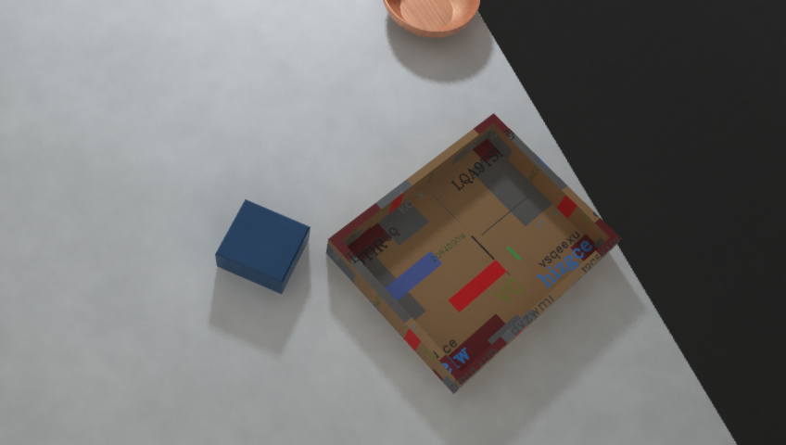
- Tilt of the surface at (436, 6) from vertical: 90 deg
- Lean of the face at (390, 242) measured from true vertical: 90 deg
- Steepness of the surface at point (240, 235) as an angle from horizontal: 0 deg
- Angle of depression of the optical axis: 64 deg
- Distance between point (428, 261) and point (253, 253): 15.4 centimeters
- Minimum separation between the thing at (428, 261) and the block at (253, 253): 1.8 centimeters
